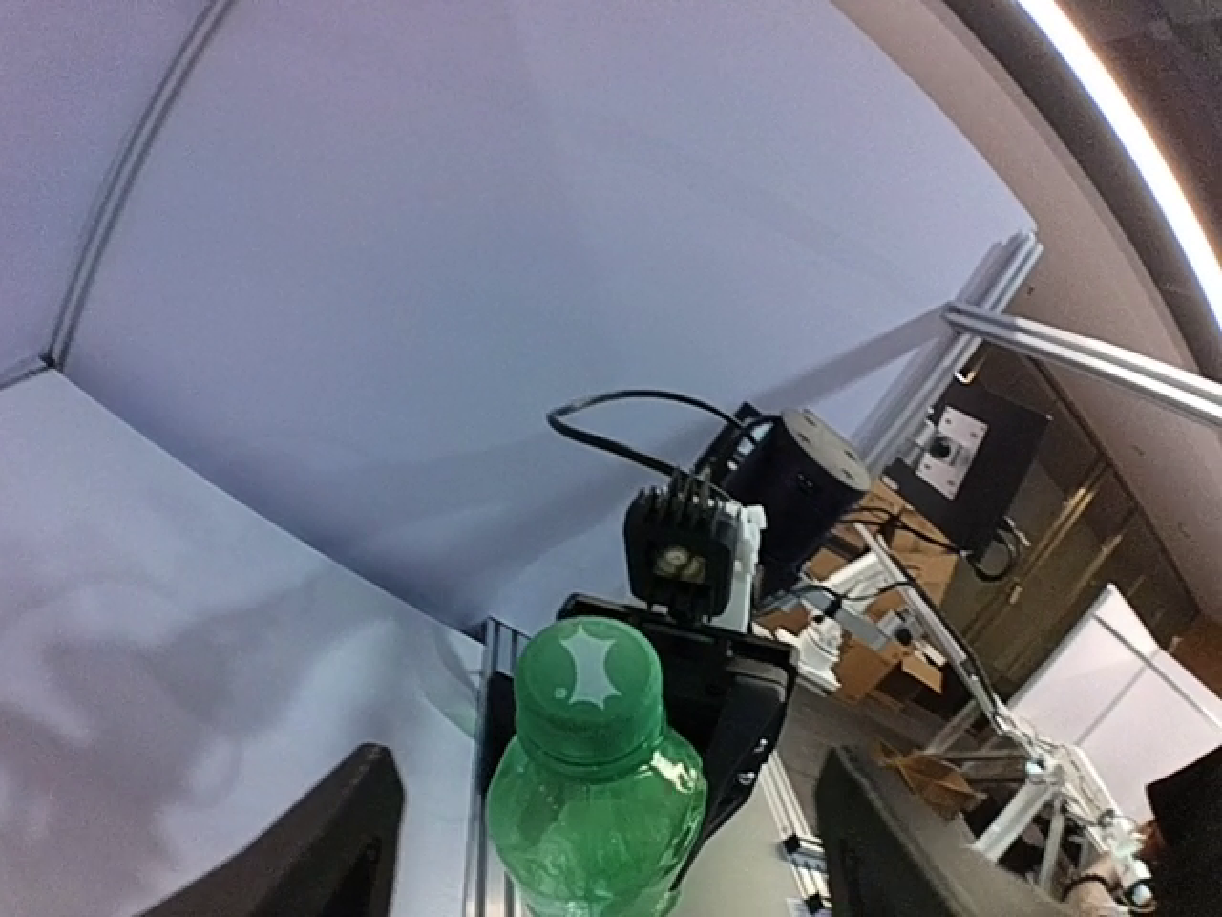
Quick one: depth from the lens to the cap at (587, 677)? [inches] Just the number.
4.6

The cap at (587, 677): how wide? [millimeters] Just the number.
28

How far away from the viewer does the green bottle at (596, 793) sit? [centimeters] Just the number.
12.4

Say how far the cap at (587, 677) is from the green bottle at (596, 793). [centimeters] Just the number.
3.0

